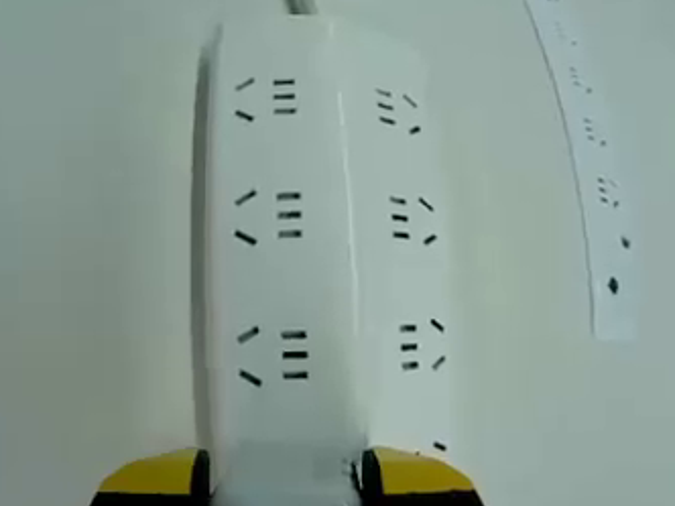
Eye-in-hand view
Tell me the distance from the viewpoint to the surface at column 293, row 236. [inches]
5.5 in
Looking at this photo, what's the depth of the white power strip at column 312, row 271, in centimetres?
13.8 cm
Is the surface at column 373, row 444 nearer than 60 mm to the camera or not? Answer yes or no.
no
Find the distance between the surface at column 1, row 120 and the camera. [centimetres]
14.1 cm
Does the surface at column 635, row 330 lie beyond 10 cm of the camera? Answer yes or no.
yes
